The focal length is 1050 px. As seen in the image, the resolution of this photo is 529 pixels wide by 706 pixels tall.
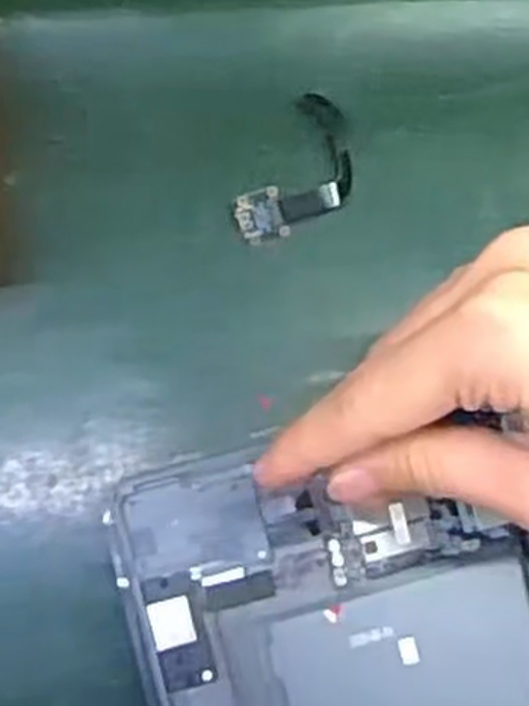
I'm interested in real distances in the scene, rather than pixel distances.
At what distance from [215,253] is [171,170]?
1.50 inches

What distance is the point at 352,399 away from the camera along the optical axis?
0.848 ft

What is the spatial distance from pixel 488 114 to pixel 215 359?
154mm

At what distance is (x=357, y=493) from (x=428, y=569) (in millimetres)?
113

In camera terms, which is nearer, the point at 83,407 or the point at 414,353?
the point at 414,353

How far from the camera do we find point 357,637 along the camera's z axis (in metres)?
0.38

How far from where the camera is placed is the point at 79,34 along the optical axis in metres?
0.44

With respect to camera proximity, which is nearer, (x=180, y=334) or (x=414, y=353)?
(x=414, y=353)

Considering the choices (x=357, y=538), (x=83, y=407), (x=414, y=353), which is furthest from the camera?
(x=83, y=407)

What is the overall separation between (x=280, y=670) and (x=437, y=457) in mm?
142

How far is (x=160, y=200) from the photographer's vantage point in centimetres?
43.3

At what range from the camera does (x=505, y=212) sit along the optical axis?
43.9 centimetres

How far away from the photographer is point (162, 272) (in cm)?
42.9

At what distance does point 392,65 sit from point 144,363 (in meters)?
0.16

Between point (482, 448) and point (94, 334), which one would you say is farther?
point (94, 334)

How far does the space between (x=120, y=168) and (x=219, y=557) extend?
0.16 metres

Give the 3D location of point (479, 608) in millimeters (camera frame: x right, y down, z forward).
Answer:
(79, 94, 380)

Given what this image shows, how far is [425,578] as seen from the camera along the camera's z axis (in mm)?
382

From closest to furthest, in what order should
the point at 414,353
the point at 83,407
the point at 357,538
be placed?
1. the point at 414,353
2. the point at 357,538
3. the point at 83,407

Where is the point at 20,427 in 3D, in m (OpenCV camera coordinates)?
(-0.094, 0.029, 0.422)

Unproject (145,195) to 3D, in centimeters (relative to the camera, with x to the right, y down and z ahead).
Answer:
(-4.7, -6.3, 43.2)

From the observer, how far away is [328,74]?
436 millimetres

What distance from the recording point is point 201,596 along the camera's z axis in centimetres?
38.2
